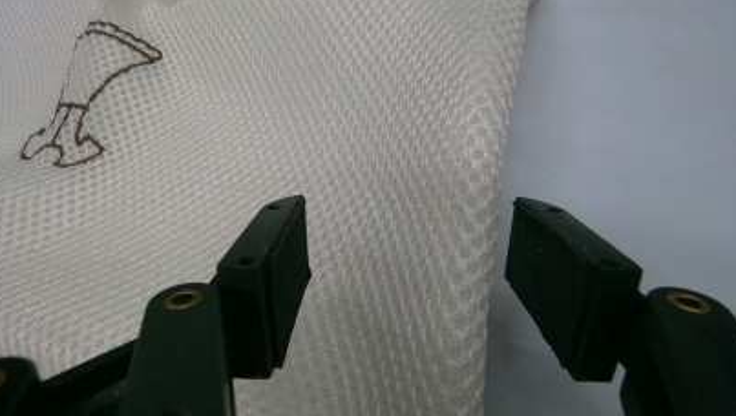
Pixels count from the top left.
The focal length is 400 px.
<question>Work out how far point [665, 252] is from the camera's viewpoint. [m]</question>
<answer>Approximately 0.119 metres.</answer>
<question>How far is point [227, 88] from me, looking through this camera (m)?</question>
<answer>Approximately 0.177 metres.</answer>
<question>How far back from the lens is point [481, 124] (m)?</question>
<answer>Approximately 0.114 metres.</answer>
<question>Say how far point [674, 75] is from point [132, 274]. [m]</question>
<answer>Approximately 0.218 metres.</answer>
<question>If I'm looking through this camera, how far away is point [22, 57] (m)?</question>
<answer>Approximately 0.206 metres.</answer>
